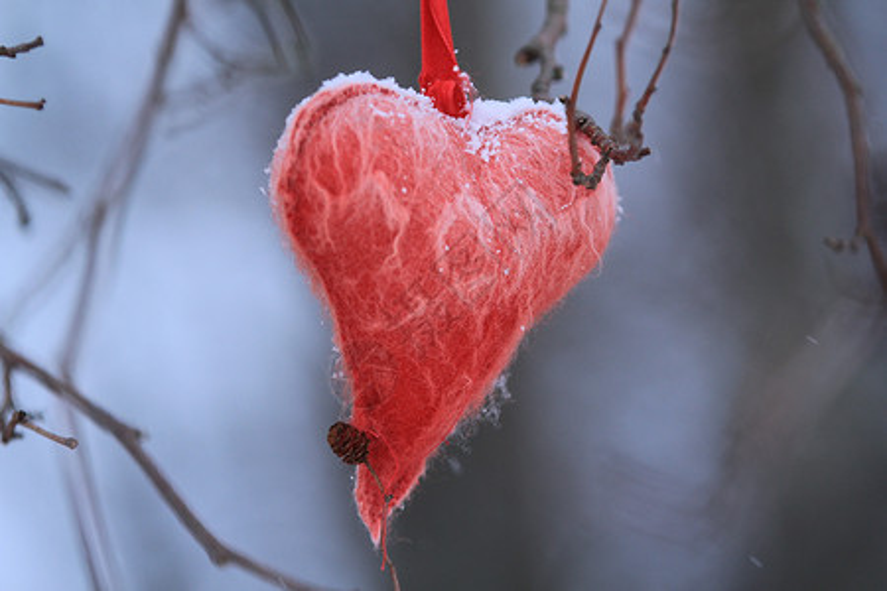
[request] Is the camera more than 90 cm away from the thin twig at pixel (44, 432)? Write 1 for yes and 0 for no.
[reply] 0
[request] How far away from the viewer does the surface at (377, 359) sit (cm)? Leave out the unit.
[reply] 37.8
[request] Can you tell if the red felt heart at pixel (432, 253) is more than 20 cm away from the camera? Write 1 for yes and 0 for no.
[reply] 1
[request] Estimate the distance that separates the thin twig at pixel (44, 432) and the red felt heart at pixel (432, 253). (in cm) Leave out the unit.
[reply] 11.6
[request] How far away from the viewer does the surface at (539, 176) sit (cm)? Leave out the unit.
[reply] 37.7
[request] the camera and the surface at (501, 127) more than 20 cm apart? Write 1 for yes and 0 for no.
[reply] 1
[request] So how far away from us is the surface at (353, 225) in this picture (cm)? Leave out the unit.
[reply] 34.8
